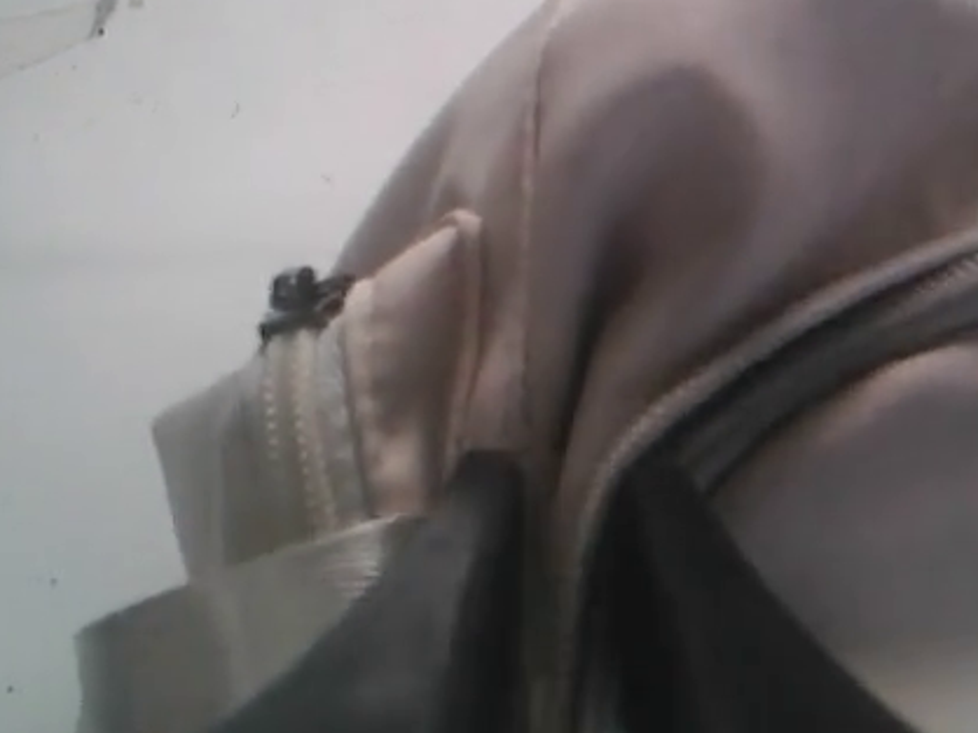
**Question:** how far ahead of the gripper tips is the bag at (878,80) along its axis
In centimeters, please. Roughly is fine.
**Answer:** Around 3 cm to go.

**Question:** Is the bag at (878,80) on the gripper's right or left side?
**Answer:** It's right for the bag at (878,80).

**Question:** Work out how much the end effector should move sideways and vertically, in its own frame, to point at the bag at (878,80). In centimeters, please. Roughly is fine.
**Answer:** The gripper should go 4 cm right and 4 cm up.

